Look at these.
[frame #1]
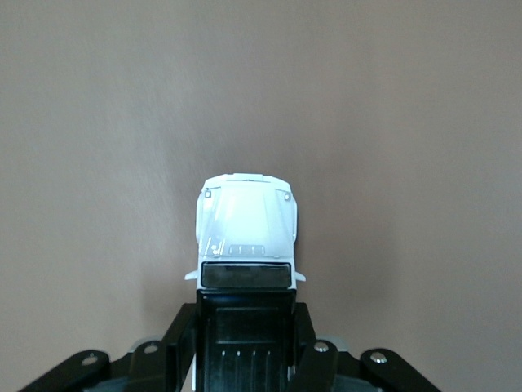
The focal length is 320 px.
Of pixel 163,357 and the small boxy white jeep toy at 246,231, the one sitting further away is the small boxy white jeep toy at 246,231.
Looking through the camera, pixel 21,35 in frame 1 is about 6.8 inches away.
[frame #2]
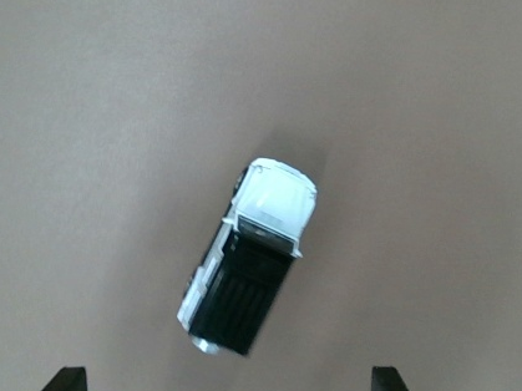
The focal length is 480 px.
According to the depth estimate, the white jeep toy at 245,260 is 11.7 inches from the camera.
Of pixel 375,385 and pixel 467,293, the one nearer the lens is pixel 375,385.
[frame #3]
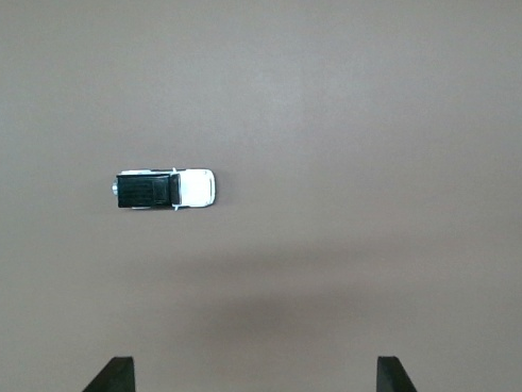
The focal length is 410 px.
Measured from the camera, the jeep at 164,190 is 21.9 inches away.
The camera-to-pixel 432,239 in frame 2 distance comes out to 14.3 inches.
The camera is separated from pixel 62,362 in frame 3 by 24.2 inches.
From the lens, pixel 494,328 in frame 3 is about 23.0 inches away.
